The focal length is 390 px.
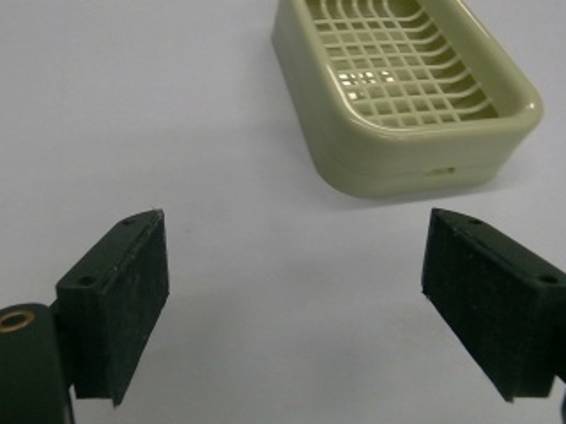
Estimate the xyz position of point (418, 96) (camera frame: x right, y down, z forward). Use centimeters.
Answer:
(5.7, -4.9, 16.8)

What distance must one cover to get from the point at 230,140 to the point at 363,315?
0.09 m

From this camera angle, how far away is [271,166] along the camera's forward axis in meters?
0.16

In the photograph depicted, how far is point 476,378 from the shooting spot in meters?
0.12

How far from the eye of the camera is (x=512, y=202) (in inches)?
6.54

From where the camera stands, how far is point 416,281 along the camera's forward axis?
14.0cm

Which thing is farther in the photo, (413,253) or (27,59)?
(27,59)

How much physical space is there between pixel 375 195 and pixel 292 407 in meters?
0.09

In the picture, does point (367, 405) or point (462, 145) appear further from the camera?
point (462, 145)

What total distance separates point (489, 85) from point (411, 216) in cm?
6.5

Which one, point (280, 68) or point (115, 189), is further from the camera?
point (280, 68)

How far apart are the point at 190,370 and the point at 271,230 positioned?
55 millimetres

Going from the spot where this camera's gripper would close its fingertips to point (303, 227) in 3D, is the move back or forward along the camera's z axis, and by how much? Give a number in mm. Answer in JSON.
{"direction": "forward", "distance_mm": 32}

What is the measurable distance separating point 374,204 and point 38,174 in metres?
0.13

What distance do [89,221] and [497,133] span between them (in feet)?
0.50

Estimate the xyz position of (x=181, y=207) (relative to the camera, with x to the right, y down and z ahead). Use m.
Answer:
(-0.038, -0.002, 0.143)

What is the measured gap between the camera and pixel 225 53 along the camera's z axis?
0.20m

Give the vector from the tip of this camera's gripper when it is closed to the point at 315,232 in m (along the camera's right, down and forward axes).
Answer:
(0.010, 0.000, 0.031)

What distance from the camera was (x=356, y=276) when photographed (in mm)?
137

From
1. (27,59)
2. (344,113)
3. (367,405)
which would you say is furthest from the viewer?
(27,59)

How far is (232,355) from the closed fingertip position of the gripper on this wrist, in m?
0.04

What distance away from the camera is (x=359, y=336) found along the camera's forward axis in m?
0.13

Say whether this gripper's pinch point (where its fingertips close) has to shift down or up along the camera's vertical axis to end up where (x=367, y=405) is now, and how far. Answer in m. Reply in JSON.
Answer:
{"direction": "down", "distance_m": 0.050}

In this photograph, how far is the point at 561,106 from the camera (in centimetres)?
20.6

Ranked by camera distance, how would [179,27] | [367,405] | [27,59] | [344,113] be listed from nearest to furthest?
[367,405] → [344,113] → [27,59] → [179,27]

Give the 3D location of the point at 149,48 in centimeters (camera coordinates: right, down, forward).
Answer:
(-6.8, -8.3, 19.1)

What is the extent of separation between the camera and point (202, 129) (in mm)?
165
